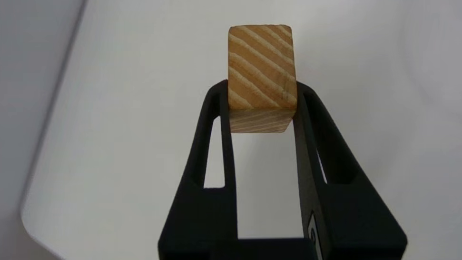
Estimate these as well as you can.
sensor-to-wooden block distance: 11cm
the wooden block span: 5cm
